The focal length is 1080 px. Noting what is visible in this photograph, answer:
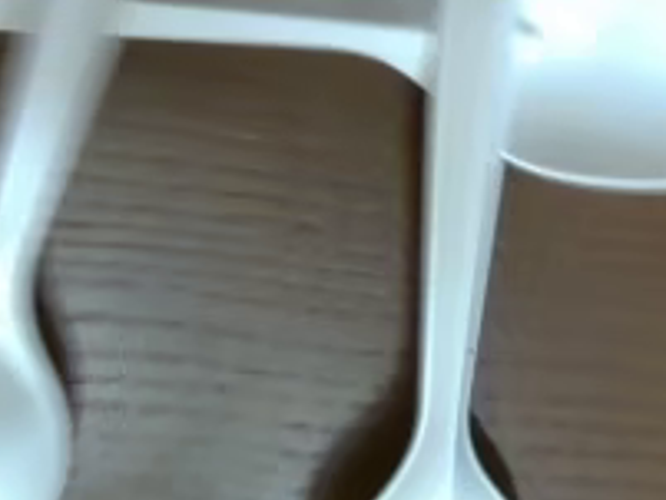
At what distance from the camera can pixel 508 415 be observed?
0.175m

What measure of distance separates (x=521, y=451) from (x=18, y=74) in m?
0.099

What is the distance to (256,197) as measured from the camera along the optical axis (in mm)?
158

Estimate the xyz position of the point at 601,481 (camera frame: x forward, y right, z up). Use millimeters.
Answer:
(181, 45, -39)

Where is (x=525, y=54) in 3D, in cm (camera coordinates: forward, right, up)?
(14.8, 2.6, 2.6)

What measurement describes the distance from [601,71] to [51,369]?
91mm

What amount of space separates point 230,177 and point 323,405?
0.040 metres

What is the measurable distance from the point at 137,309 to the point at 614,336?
0.075 metres

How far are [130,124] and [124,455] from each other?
53 mm

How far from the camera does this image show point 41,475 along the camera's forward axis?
6.20 inches

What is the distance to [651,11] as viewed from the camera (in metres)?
0.146

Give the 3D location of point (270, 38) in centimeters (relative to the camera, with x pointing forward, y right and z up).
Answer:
(14.5, -0.9, 2.8)

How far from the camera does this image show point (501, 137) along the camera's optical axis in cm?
15.1

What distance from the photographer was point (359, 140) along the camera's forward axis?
0.518 ft

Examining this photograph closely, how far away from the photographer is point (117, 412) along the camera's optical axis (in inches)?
6.53

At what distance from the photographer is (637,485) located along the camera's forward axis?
0.597 feet

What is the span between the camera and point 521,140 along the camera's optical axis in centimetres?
15.1
